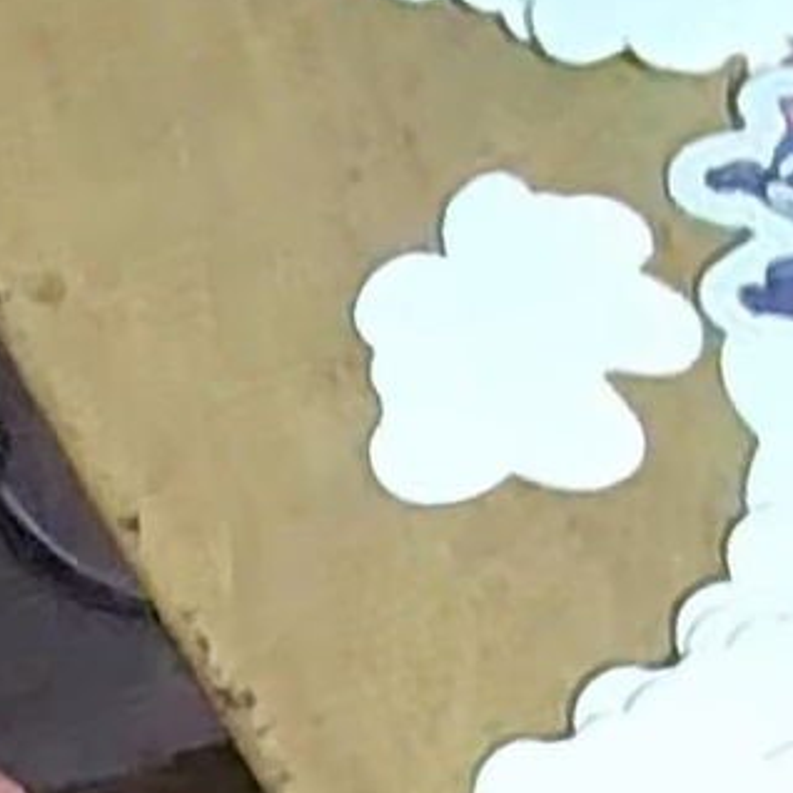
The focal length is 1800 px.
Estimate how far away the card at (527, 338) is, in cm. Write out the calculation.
Endpoints: (355, 327), (703, 327)
True span ≈ 5.9 cm
Span in pixels = 703 - 355 = 348 px
Depth = focal length * true span / span in pixels = 1800 * 5.9 / 348 = 30.5 cm
